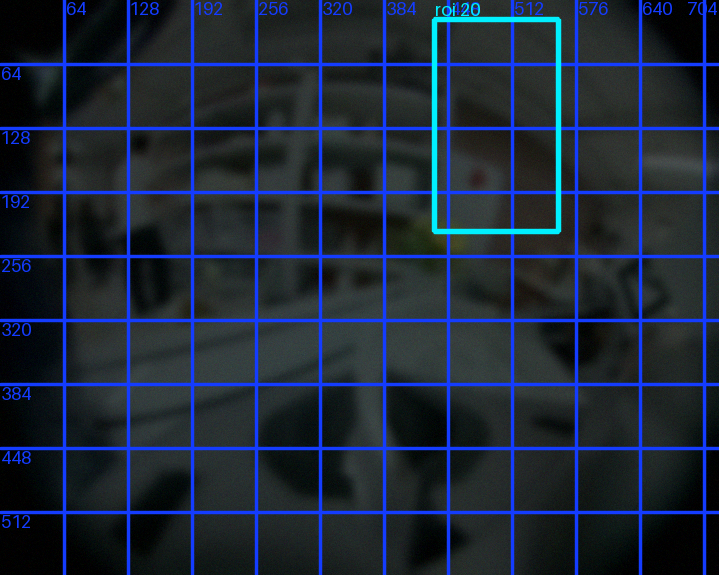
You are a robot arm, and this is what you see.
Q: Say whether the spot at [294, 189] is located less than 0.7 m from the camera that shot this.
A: No
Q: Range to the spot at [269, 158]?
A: About 1.27 m.
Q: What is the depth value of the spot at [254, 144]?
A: Maybe 0.86 m.
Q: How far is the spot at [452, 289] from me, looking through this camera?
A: About 1.29 m from the camera.
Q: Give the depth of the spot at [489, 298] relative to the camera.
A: It's roughly 1.08 m from the lens.
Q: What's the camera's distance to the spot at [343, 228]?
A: 1.68 m, roughly.
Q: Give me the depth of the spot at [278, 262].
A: 1.24 m or so.
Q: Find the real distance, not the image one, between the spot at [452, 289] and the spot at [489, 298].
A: About 0.30 m apart.
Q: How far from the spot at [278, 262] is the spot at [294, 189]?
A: Best guess: 0.56 m.
